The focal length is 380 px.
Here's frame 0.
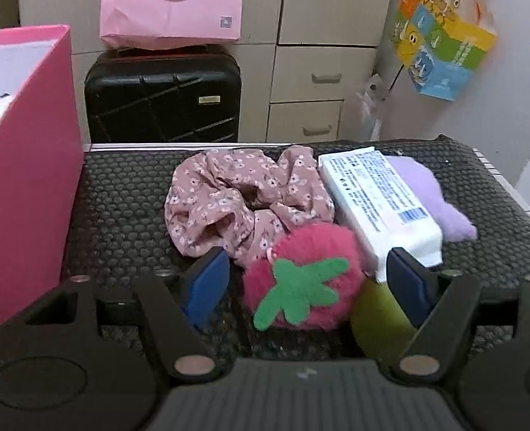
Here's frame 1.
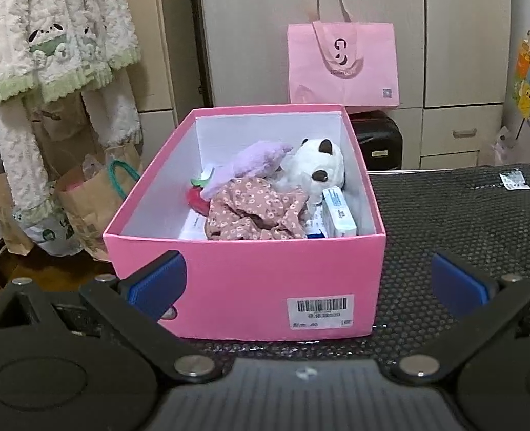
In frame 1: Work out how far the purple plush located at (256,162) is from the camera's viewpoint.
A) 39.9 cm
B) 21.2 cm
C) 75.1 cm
A

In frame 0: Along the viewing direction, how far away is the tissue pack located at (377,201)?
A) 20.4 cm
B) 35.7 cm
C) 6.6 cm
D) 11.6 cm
A

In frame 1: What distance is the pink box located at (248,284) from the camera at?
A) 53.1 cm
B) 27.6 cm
B

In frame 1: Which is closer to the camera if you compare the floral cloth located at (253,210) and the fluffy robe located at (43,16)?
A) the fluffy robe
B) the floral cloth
B

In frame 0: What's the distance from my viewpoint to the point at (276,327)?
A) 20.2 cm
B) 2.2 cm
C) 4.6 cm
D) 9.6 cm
A

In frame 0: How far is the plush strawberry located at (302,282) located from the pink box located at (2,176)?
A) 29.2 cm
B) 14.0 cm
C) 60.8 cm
B

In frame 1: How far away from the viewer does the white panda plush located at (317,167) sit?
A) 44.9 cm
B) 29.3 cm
A

